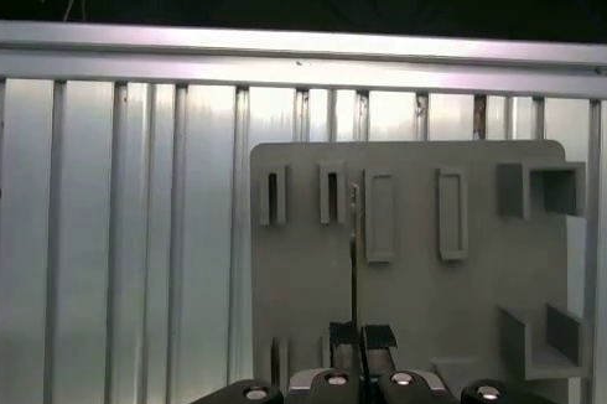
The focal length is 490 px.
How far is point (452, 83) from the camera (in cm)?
33.0
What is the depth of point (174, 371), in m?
0.322
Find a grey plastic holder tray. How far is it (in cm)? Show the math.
Location: (462, 267)
Edges: (252, 273), (566, 270)
Size in pixels = √((566 − 252)² + (273 − 270)²) = 314 px
Real size ≈ 20.7 cm
Depth = focal length × real size ÷ size in pixels = 490 × 20.7 ÷ 314 = 32.3 cm
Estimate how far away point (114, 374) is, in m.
0.322
